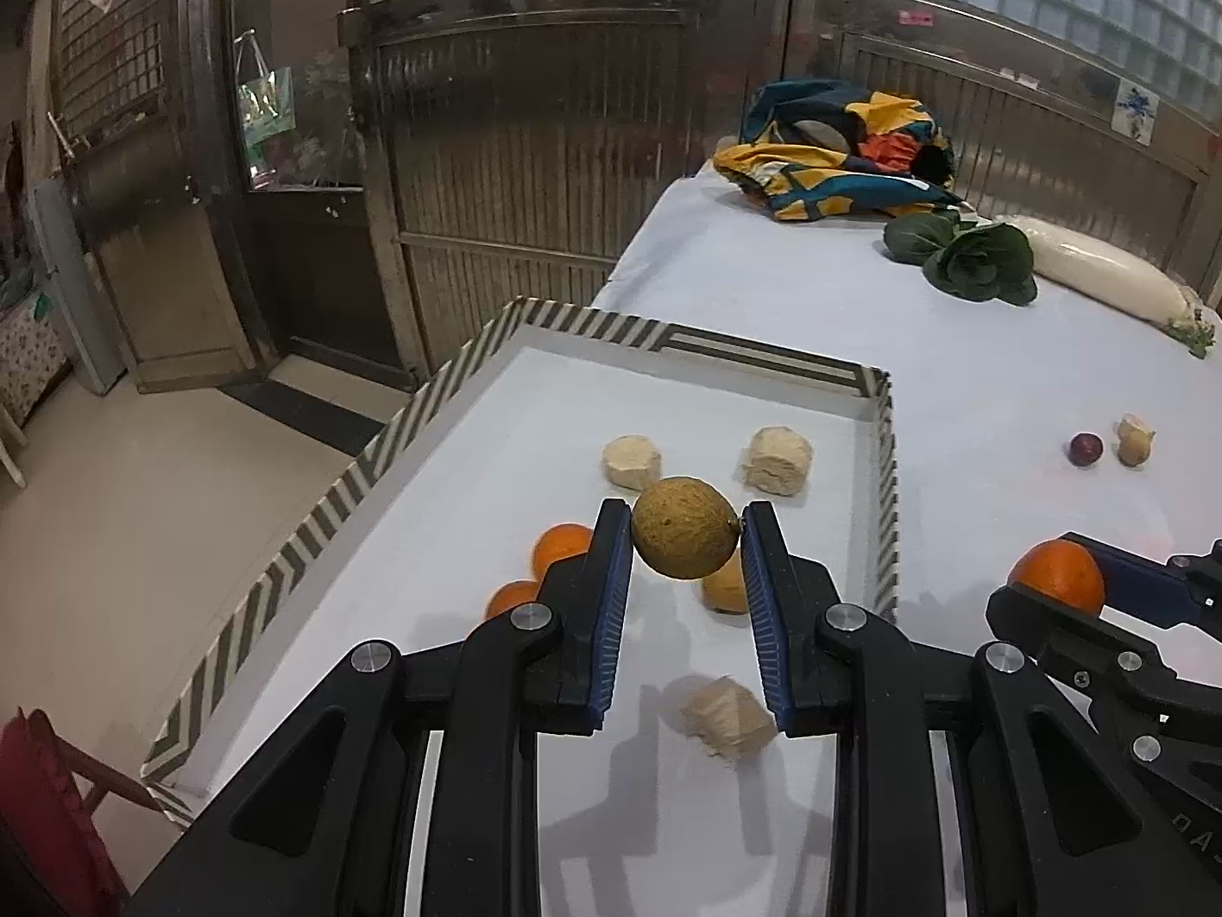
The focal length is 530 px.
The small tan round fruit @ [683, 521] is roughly 2.3 cm across.
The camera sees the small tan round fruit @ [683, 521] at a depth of 11.1 cm.
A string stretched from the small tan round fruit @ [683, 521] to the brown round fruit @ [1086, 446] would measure 30.5 cm.
